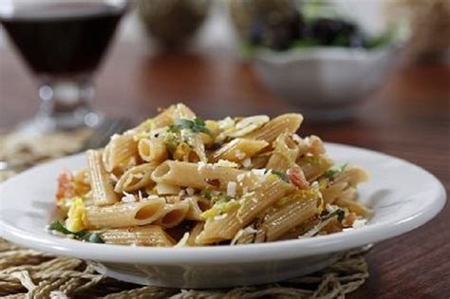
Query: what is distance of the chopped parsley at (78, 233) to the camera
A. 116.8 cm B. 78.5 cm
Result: B
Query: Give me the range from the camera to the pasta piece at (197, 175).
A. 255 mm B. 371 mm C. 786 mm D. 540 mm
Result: C
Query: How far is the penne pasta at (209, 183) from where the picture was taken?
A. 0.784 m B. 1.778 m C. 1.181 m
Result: A
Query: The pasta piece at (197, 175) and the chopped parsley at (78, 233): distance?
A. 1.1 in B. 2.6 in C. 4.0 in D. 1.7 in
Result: B
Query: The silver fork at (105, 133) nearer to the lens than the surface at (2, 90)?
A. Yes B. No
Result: A
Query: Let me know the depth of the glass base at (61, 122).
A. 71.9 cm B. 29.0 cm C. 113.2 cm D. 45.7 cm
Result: C
